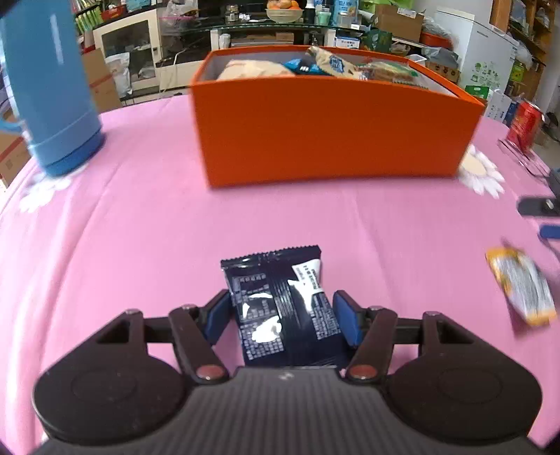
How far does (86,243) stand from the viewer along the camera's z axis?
0.18 m

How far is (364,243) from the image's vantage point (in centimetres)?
19.4

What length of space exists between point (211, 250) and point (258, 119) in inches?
4.19

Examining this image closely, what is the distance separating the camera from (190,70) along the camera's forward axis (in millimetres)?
1207

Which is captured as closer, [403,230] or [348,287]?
[348,287]

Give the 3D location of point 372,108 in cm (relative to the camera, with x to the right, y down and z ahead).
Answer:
(6.9, -10.1, 18.8)

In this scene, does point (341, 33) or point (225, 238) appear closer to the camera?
point (225, 238)

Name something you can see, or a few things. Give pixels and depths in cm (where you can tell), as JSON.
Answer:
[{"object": "yellow-edged packet", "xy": [522, 287]}, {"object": "dark blue snack packet", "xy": [280, 301], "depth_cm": 13.7}, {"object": "tall blue jug", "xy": [53, 91]}, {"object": "orange box", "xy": [333, 137], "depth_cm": 20.7}]

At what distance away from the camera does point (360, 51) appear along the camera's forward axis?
286mm

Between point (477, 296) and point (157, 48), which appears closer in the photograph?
point (477, 296)

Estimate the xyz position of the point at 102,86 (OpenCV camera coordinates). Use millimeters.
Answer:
(-1050, -813, 1003)

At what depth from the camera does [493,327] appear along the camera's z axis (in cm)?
14.3

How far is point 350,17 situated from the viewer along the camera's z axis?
110.4cm

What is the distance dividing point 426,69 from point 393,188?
19.6cm

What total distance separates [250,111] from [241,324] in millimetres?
150

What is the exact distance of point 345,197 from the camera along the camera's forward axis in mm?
227

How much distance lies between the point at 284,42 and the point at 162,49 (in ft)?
2.48

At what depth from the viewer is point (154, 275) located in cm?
16.8
